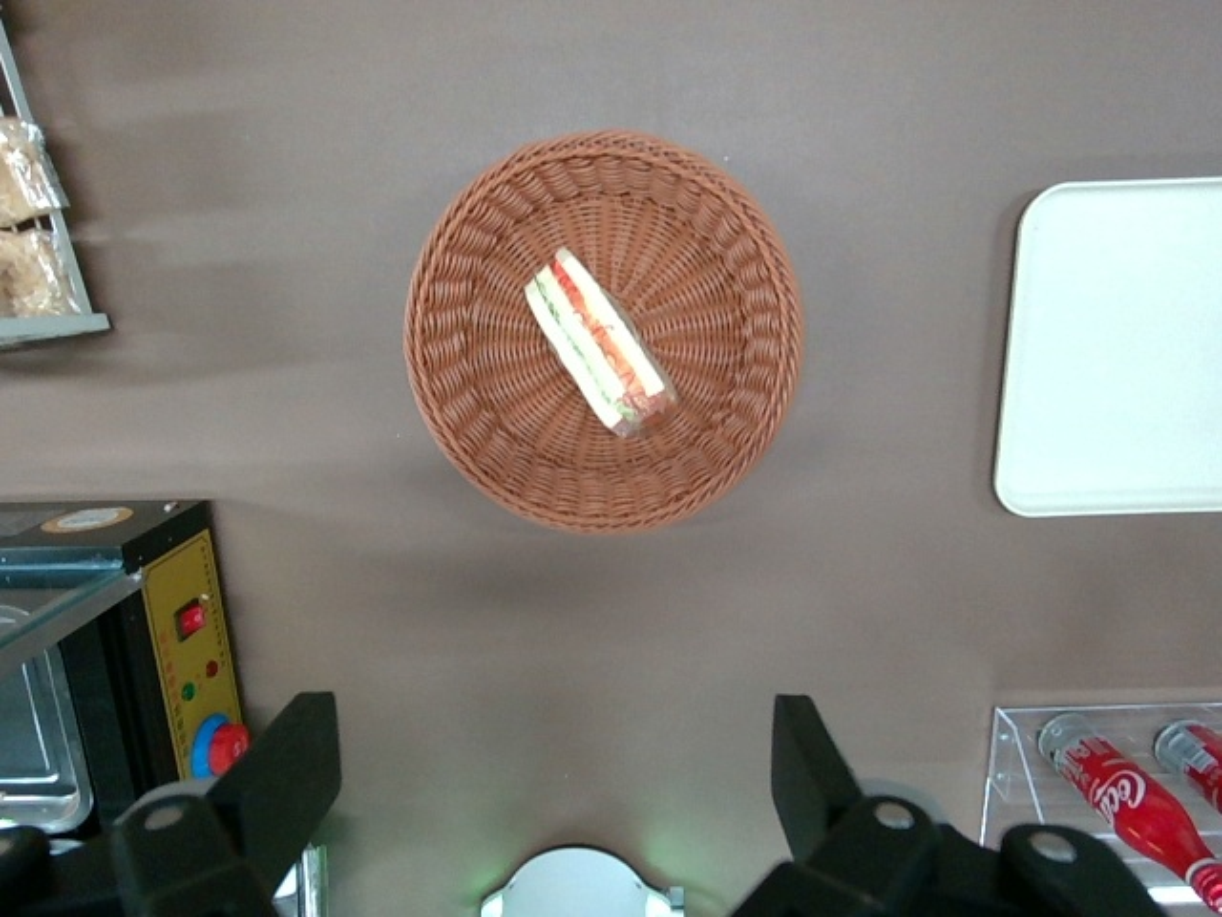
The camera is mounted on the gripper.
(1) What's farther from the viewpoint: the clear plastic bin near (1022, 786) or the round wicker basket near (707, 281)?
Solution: the clear plastic bin
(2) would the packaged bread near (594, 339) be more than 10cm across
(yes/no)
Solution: no
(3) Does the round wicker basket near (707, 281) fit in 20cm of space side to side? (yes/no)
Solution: no
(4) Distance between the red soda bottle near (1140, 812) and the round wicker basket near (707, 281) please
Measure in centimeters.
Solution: 54.0cm
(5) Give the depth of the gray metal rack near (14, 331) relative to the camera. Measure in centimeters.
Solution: 53.2cm
